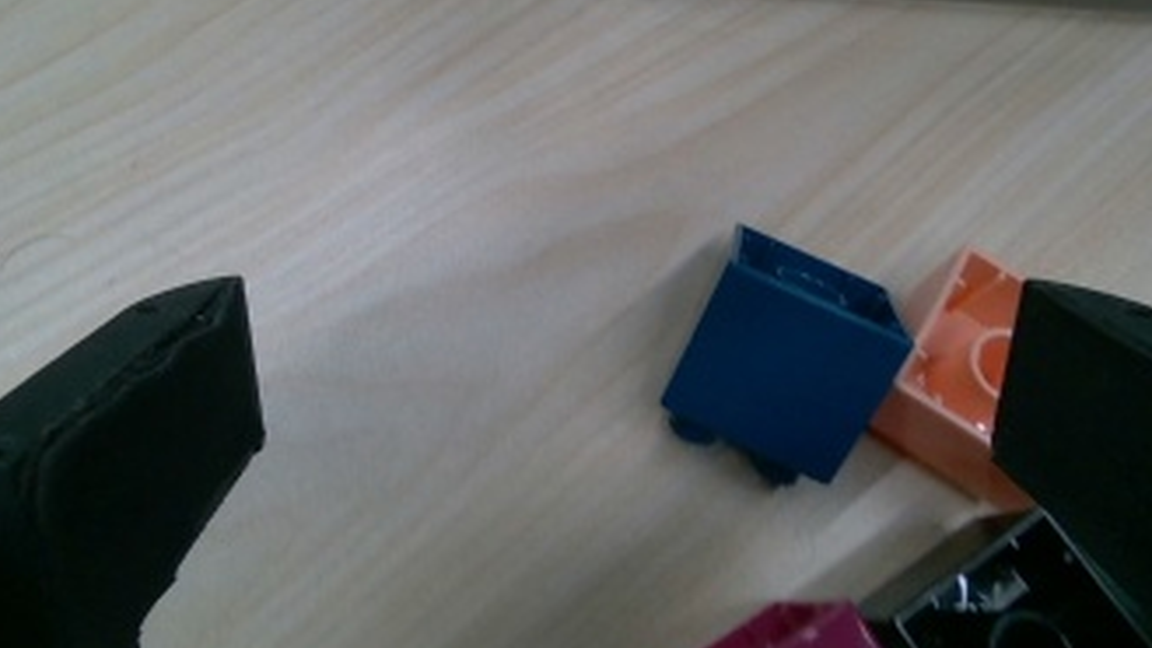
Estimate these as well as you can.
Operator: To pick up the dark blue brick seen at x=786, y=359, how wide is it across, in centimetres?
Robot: 3.2 cm
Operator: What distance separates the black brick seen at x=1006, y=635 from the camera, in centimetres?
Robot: I'd say 11.1 cm.
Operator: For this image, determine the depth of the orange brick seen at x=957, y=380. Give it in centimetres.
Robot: The depth is 12.7 cm.
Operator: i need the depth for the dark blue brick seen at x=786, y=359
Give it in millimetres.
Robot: That's 126 mm.
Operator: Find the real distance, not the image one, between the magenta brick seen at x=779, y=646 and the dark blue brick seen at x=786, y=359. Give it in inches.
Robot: The distance is about 1.7 in.
